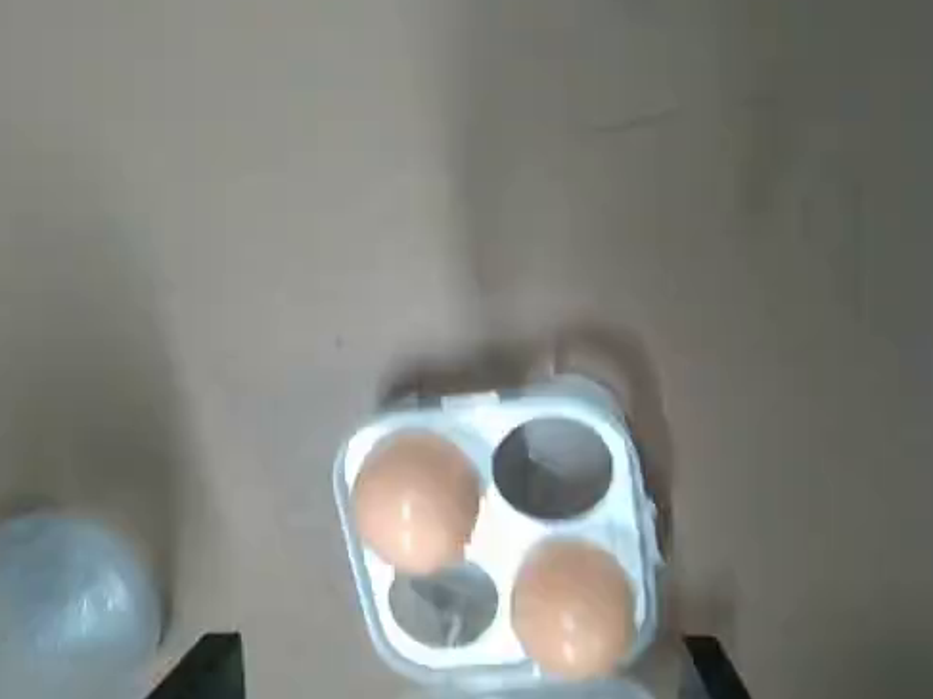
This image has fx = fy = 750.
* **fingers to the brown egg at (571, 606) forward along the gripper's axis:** 8.1 cm
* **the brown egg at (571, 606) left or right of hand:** Right
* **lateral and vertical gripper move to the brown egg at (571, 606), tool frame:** 2.8 cm right / 2.4 cm down
